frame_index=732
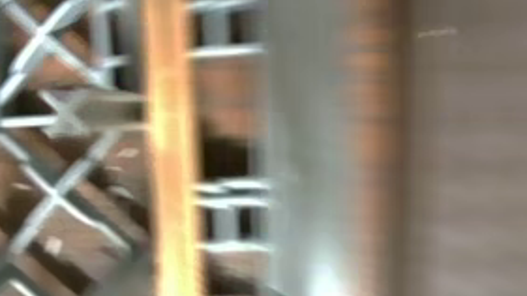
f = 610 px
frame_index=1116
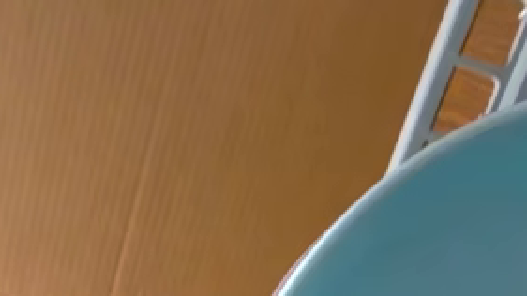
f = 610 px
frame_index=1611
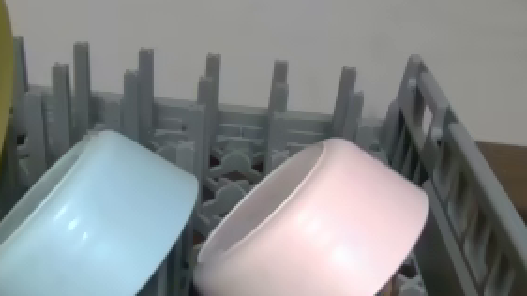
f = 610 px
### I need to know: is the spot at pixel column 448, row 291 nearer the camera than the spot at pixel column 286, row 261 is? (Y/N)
N

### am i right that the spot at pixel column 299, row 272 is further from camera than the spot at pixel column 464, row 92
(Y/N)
N

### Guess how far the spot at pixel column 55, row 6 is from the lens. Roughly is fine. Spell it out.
Five hundred eighty-four millimetres

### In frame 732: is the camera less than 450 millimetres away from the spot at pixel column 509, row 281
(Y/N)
Y

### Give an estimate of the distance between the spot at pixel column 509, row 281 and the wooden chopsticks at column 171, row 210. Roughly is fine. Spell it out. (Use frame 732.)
One hundred twenty-three millimetres

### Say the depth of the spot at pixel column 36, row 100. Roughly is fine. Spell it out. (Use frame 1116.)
Four hundred seventy millimetres

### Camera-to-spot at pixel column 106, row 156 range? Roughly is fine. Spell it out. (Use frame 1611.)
Two hundred fifty-one millimetres

